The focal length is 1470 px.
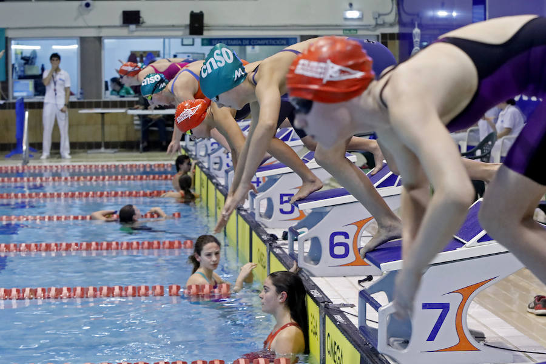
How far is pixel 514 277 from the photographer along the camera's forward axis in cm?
969

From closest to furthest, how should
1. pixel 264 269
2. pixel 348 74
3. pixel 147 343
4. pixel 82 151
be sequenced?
1. pixel 348 74
2. pixel 147 343
3. pixel 264 269
4. pixel 82 151

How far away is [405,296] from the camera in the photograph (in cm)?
353

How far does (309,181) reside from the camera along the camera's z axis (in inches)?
376

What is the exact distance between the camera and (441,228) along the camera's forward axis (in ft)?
10.8

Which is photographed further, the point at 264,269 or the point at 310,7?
the point at 310,7

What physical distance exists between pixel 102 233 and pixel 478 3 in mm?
7551

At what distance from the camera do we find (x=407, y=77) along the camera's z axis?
342 centimetres

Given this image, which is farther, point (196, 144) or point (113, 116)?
point (113, 116)

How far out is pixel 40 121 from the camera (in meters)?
31.8

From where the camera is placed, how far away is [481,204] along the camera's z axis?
4.02m

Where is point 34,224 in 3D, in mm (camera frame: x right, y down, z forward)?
(-2605, 468, 16125)

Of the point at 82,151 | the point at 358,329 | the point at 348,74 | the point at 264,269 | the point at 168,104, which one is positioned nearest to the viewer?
the point at 348,74

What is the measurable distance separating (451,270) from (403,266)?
2317 millimetres

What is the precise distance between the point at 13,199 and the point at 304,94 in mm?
16375

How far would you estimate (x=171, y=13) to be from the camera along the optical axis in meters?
31.9

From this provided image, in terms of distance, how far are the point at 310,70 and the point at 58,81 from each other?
25221 mm

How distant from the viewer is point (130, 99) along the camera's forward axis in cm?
3244

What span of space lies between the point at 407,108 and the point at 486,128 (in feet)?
52.6

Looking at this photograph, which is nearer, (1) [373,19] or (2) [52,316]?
(2) [52,316]

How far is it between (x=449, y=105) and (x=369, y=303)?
2508 mm

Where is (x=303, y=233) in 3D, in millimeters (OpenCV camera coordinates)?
(187, 314, 9016)

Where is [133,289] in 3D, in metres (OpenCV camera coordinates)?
(-1.01, 0.77, 10.65)
